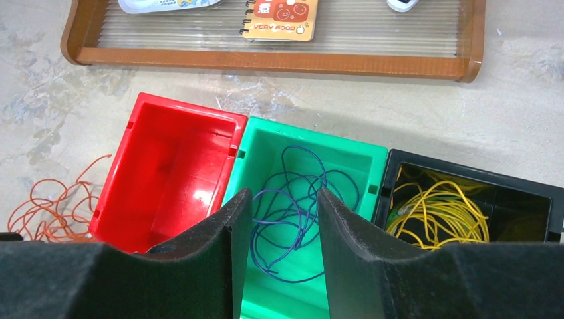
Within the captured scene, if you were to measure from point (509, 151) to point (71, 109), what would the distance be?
535 millimetres

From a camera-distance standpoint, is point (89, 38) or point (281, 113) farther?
point (89, 38)

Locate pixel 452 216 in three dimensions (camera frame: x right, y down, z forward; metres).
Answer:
(0.153, 0.048, 0.265)

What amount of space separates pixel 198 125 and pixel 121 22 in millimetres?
227

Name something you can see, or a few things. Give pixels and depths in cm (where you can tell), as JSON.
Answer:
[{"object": "green bin", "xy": [266, 298], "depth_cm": 27.2}, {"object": "yellow cable", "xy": [439, 212]}, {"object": "dark blue cable", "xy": [296, 199]}, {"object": "red bin", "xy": [173, 173], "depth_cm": 34.5}, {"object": "black bin", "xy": [465, 175], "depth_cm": 21.0}]

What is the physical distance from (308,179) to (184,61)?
0.21 meters

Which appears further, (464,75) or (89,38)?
(89,38)

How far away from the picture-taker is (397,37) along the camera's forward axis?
0.32m

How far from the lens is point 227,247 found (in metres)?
0.09

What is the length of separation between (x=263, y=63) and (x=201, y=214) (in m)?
0.18

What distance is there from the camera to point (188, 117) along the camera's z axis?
0.29m

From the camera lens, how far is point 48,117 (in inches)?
15.94

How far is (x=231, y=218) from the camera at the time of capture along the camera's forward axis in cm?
10.1

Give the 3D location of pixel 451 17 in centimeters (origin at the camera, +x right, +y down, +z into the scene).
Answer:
(17.9, -16.0, 31.2)

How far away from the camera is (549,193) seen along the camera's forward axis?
0.644 feet

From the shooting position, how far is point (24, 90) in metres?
0.42

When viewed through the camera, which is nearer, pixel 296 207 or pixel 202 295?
pixel 202 295

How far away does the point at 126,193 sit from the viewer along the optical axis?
0.29 meters
